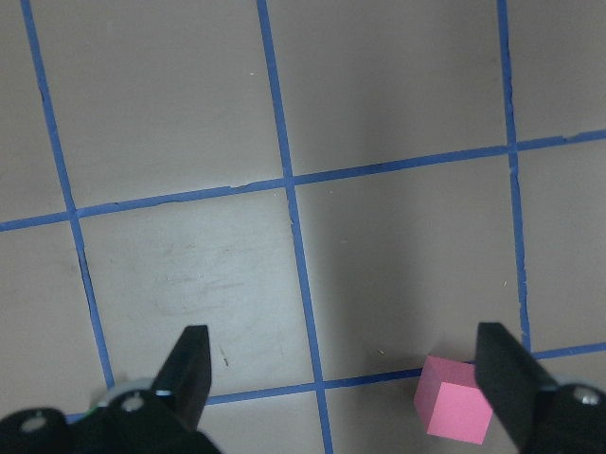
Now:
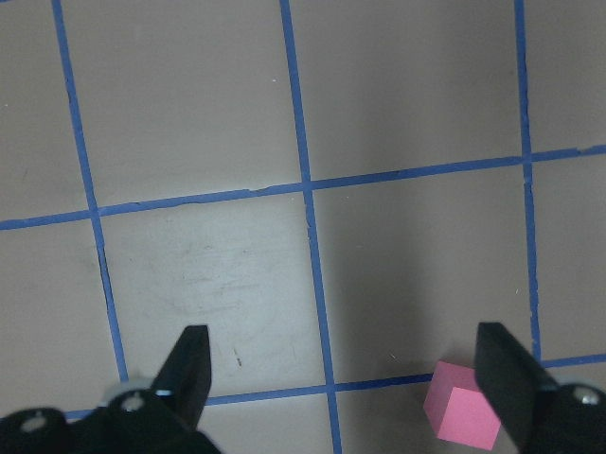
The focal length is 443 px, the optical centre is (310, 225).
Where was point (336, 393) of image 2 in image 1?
[325, 391]
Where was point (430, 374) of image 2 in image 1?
[419, 369]
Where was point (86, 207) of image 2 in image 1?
[64, 209]
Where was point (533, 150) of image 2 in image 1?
[518, 139]
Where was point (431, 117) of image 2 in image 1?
[414, 108]
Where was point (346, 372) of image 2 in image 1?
[334, 369]
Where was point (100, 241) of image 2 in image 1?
[80, 243]
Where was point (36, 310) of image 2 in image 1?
[17, 315]
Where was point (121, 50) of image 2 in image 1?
[94, 46]
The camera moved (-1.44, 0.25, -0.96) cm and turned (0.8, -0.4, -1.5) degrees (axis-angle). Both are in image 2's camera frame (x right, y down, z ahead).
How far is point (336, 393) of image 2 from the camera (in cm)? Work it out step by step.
Same point in image 1: (325, 391)
Lens distortion: small
Without the rotation = (325, 391) rotated by (-0.8, 0.4, 1.5) degrees = (324, 399)
Parallax in x = 324 - 336 = -12 px
Pixels from centre = 324 - 310 = 14 px
Depth = (focal length · move right - pixels from centre · move ahead) / parallax = (443 · (-1.44) - 14 · (-0.96)) / (-12) = (-637.92 - (-13.44)) / (-12) = -624.48 / (-12) = 52.0 cm
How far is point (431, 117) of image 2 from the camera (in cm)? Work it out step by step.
Same point in image 1: (414, 108)
Lens distortion: small
Without the rotation = (414, 108) rotated by (-0.8, 0.4, 1.5) degrees = (420, 117)
Parallax in x = 420 - 431 = -11 px
Pixels from centre = 420 - 310 = 110 px
Depth = (focal length · move right - pixels from centre · move ahead) / parallax = (443 · (-1.44) - 110 · (-0.96)) / (-11) = (-637.92 - (-105.6)) / (-11) = -532.32 / (-11) = 48.4 cm
